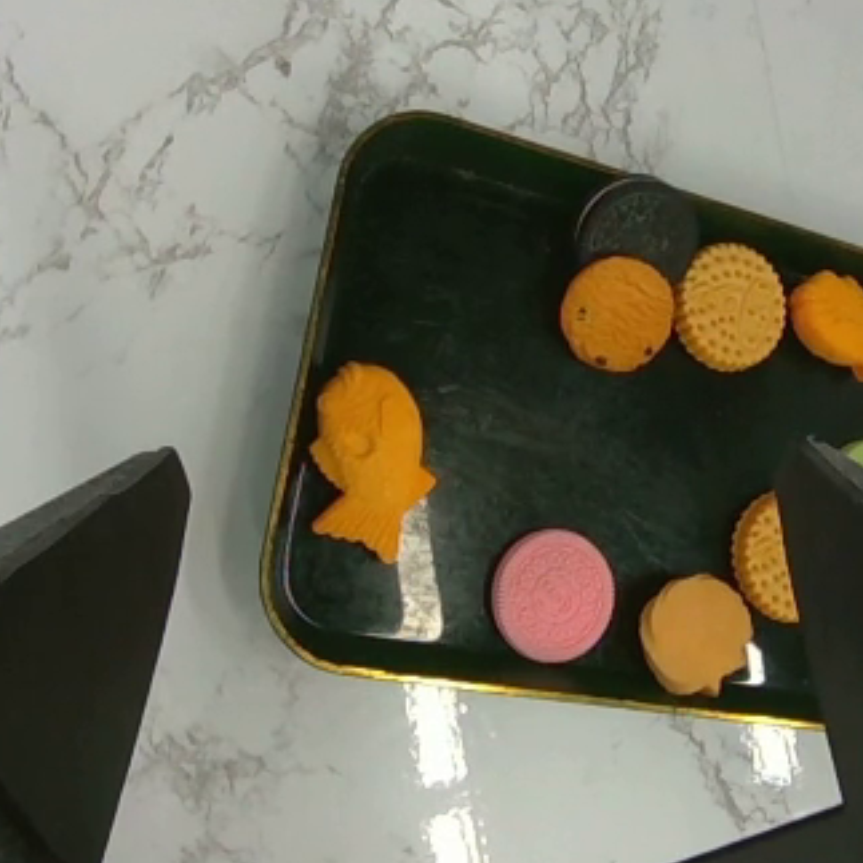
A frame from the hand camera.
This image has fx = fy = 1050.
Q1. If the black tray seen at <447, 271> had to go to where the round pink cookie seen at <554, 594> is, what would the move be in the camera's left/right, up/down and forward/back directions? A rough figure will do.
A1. 0.04 meters right, 0.11 meters down, 0.01 meters back

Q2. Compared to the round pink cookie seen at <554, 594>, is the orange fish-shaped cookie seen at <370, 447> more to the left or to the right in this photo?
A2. left

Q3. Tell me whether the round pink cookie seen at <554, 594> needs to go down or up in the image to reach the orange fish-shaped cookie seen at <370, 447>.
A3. up

